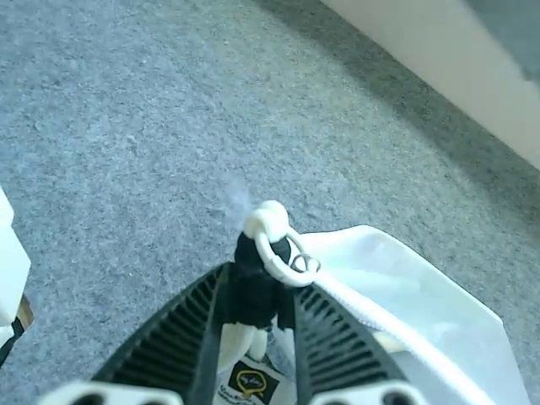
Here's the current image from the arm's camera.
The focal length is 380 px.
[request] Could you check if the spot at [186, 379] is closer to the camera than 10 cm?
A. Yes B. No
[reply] A
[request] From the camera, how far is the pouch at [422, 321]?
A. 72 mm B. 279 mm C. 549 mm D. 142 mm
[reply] B
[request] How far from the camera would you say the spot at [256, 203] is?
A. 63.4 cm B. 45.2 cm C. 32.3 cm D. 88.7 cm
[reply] C
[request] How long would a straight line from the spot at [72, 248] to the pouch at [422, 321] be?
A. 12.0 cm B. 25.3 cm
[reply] B
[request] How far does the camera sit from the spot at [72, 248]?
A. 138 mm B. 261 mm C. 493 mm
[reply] B
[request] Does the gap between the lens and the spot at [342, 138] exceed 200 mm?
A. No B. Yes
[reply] B
